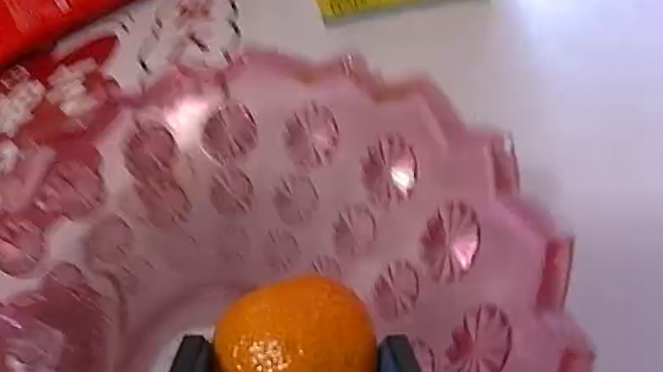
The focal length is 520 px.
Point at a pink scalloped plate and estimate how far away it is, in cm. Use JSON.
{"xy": [128, 214], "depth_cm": 25.6}
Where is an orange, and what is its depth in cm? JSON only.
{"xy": [293, 344], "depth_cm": 9.9}
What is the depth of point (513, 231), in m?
0.155
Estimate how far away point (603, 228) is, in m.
0.213
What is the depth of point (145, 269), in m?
0.252
